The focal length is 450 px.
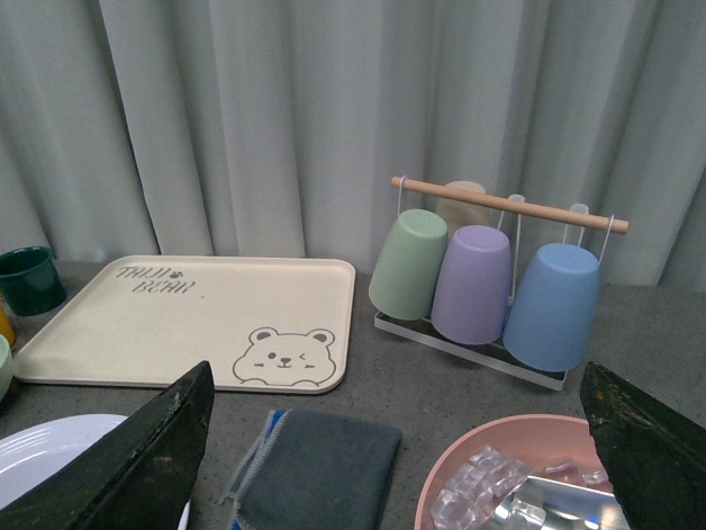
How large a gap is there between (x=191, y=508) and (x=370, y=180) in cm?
43.7

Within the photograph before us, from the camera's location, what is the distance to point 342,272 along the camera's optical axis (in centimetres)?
69.8

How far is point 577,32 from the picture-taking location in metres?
0.543

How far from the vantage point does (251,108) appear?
569 mm

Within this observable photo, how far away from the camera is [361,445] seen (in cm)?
40.4

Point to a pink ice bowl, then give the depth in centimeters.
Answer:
(450, 464), 31.1 centimeters

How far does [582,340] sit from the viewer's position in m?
0.421

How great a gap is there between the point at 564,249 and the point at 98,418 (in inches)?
18.77

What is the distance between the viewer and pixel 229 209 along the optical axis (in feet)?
2.220

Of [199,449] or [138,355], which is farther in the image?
[138,355]

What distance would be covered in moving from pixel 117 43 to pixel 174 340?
362mm

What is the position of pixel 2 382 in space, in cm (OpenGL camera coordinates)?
(-36.9, -12.3, -46.3)

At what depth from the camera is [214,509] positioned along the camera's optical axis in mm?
365

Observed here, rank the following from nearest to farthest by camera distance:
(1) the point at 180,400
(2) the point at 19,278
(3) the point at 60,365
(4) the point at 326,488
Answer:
(1) the point at 180,400 < (4) the point at 326,488 < (3) the point at 60,365 < (2) the point at 19,278

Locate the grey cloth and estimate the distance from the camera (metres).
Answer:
(317, 474), 0.378 metres

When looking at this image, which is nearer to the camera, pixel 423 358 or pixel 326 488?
pixel 326 488

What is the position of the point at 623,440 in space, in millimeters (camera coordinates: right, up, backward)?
(52, -34, -86)

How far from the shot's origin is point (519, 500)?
29.3cm

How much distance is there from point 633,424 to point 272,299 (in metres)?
0.575

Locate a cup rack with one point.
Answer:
[517,206]
